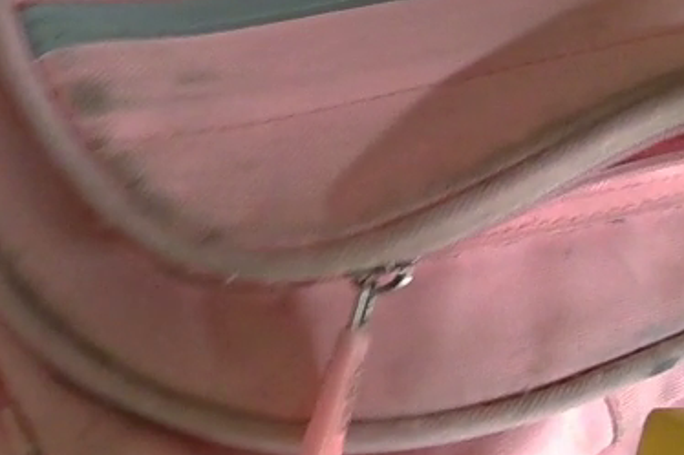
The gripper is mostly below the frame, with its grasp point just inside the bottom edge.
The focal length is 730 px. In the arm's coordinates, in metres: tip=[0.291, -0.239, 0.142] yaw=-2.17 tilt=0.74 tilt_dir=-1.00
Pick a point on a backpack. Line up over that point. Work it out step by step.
Backpack: at (240, 106)
Where the gripper would land: (234, 416)
Error right in the picture ≈ -0.002 m
Error up in the picture ≈ 0.056 m
Picture right, in the arm's axes = (cos(yaw), sin(yaw)) = (cos(-2.17), sin(-2.17)) = (-0.564, -0.826)
Picture up, in the arm's axes = (-sin(yaw), cos(yaw)) = (0.826, -0.564)
Move = error right · picture right + error up · picture up = -0.002 · (-0.564, -0.826) + 0.056 · (0.826, -0.564) = (0.047, -0.030) m
New position = tip + move = (0.291, -0.239) + (0.047, -0.030) = (0.338, -0.269) m
Length of the move = √(0.047² + (-0.030)²) = 0.056 m
Lined up before the move (within 0.02 m)? 0.056 ≥ 0.02, so no
